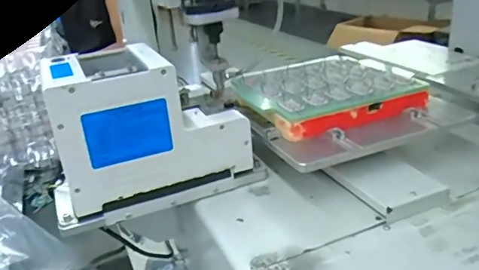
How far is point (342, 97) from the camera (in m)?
0.571
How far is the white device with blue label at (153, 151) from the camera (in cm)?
52.2
